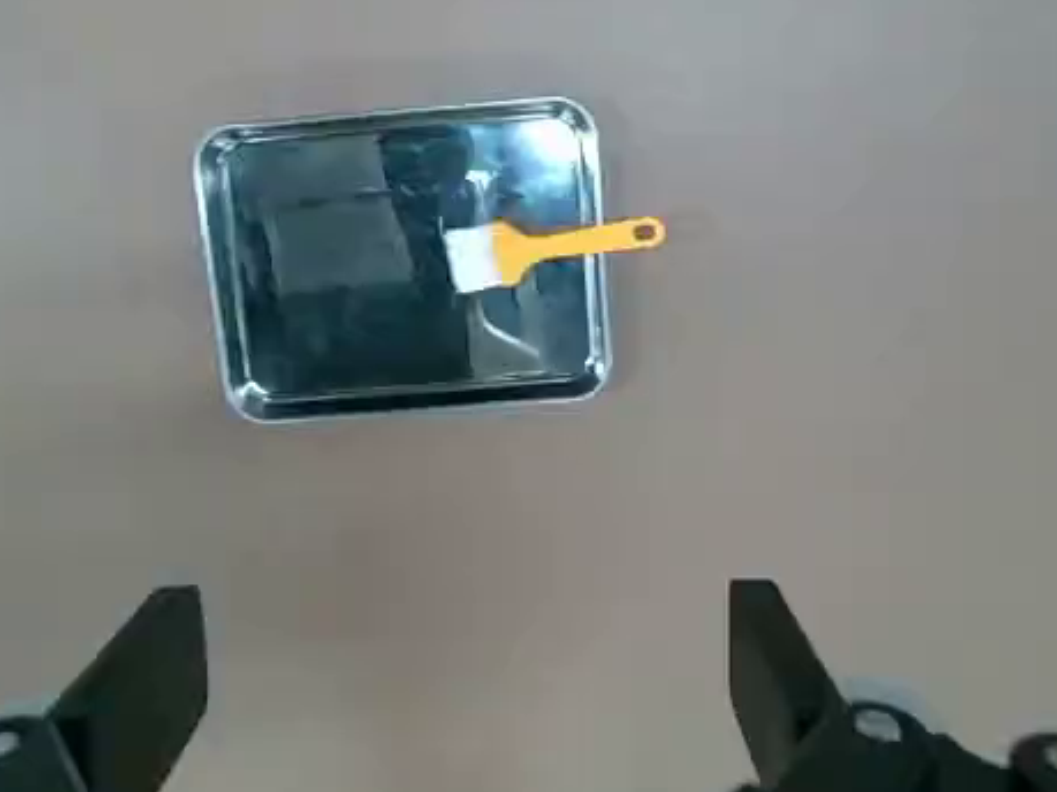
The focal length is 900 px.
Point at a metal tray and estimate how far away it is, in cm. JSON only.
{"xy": [328, 212], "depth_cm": 60.8}
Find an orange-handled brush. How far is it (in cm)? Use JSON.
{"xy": [491, 254], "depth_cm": 60.8}
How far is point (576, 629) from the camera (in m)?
0.658
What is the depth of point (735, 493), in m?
0.639
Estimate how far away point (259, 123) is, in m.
0.598
